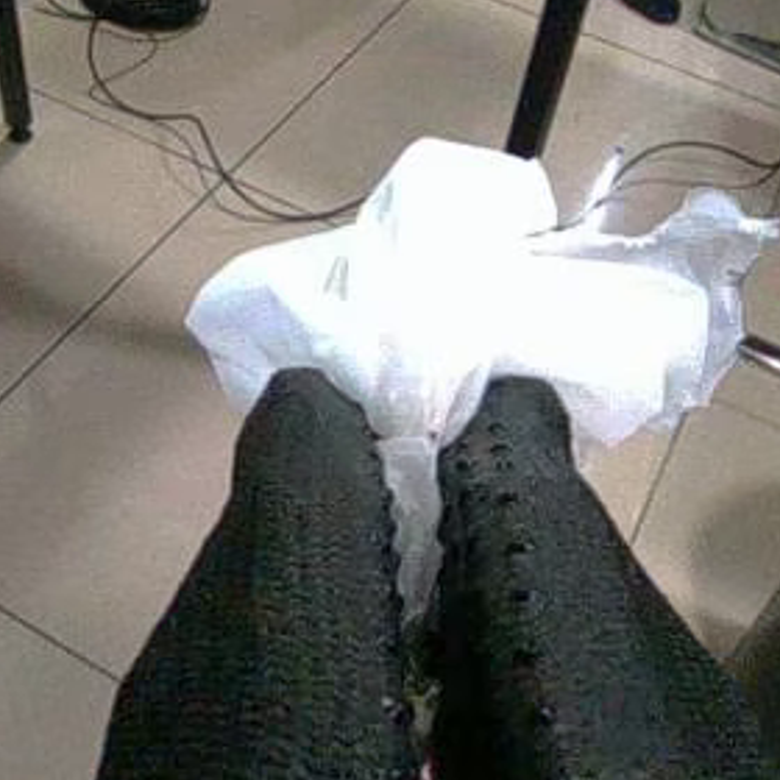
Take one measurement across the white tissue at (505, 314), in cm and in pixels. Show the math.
Physical span ≈ 3.0 cm
Opposite edges: (394, 165), (602, 444)
Span in pixels = sqrt((602 - 394)^2 + (444 - 165)^2) = 348 px
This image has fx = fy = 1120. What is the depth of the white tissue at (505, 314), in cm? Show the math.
Depth = focal length * physical span / span in pixels = 1120 * 3.0 / 348 = 9.7 cm
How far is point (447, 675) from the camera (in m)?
0.07
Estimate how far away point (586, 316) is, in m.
0.09
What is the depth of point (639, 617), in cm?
6.5
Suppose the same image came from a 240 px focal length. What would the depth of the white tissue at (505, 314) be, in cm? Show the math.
Depth = focal length * physical span / span in pixels = 240 * 3.0 / 348 = 2.1 cm
